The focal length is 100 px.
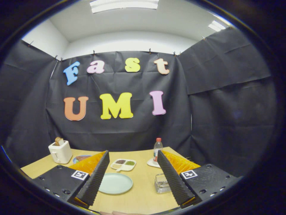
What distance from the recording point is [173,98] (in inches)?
44.01

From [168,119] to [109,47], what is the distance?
1.392 m

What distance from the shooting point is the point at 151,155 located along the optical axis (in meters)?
0.697

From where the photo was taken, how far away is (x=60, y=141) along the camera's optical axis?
450mm

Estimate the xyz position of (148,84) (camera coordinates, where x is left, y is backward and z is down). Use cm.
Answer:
(-7.1, -110.6, -31.3)

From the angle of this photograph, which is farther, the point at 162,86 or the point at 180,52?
the point at 180,52

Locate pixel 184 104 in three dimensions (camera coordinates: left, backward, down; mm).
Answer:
(-506, -1083, -37)

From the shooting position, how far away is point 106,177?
1.158 ft

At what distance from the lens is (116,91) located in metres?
1.015

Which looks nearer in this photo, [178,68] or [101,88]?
[101,88]

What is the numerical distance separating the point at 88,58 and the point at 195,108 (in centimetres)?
154.8

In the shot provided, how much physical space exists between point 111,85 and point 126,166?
916 millimetres

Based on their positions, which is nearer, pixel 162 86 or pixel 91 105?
pixel 91 105

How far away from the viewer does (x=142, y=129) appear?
3.311 feet

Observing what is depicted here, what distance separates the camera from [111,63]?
1034mm

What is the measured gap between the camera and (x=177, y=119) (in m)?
1.078

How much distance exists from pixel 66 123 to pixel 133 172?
0.919 metres
